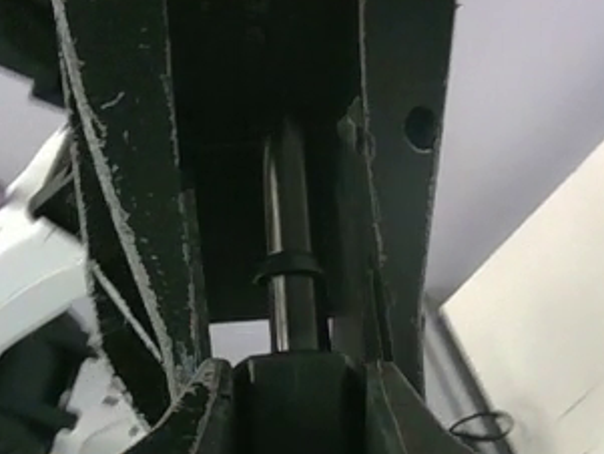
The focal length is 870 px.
What's the z-distance of point column 538, row 121 from the camera?
=> 0.823 m
Tell me the distance from the viewpoint to point column 237, row 288.
=> 0.188 m
How far do you reckon the thin shaft at column 285, row 217 is from point column 237, row 288?
=> 0.025 m
what depth is the thin shaft at column 285, row 217 at
=> 0.171 m
Need to know the nearer one: point column 500, row 223 or point column 125, row 105.
=> point column 125, row 105
I need the actual distance from point column 289, row 352 to point column 534, row 286, not the on-screen one.
=> 0.641 m
Depth of point column 310, row 59 from the viewer?
=> 0.190 m
